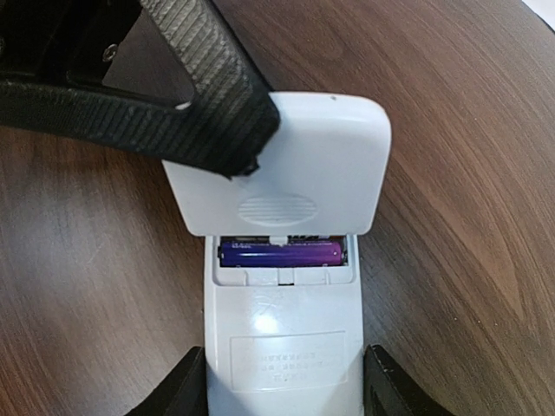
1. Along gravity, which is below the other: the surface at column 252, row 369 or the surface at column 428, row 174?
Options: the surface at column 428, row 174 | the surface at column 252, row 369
the surface at column 428, row 174
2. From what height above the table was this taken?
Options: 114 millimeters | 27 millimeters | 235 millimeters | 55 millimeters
114 millimeters
